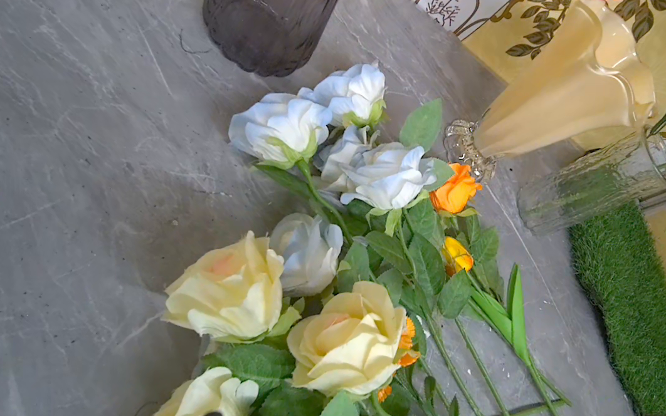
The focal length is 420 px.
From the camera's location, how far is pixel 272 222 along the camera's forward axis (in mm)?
388

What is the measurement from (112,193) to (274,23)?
6.97 inches

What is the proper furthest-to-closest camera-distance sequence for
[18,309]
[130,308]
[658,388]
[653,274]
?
1. [653,274]
2. [658,388]
3. [130,308]
4. [18,309]

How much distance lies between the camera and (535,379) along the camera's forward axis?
0.47m

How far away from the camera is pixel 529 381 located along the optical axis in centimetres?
47.3

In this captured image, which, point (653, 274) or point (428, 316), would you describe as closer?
point (428, 316)

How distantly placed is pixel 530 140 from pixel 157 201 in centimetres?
37.4

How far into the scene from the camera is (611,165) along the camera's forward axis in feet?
1.52

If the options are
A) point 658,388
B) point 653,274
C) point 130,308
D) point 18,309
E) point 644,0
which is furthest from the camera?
point 653,274

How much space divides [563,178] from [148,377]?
19.64 inches

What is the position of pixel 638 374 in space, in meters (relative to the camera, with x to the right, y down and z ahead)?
(0.475, 0.246, 0.573)

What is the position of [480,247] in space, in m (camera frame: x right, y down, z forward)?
(0.182, 0.046, 0.490)

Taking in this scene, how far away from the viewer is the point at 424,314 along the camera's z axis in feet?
1.38

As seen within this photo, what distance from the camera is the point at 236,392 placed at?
0.28 metres

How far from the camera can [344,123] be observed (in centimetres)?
40.8

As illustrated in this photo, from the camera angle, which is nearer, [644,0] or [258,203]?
[258,203]

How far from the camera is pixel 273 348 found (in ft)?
0.95

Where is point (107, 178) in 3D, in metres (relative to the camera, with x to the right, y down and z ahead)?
(-0.152, -0.020, 0.339)

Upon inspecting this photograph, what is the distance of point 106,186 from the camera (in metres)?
0.34

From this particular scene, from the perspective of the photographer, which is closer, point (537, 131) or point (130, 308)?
point (130, 308)

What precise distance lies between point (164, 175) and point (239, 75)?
0.392ft

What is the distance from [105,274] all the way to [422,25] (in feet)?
1.65

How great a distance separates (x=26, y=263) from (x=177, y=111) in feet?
0.47
